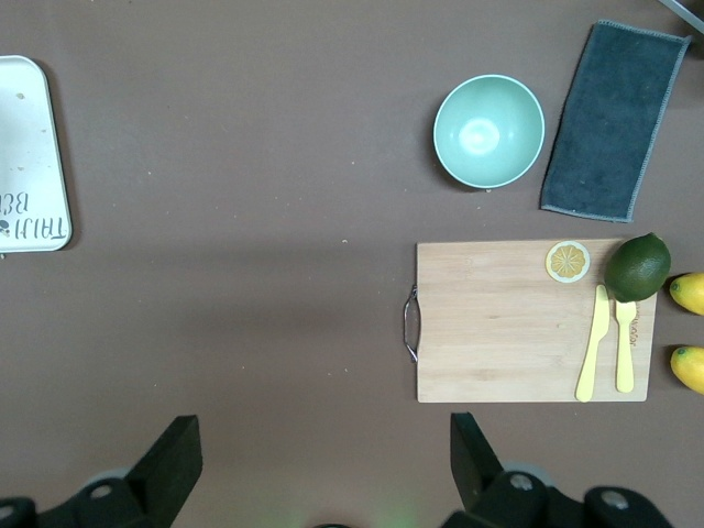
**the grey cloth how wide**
about 12.6 cm

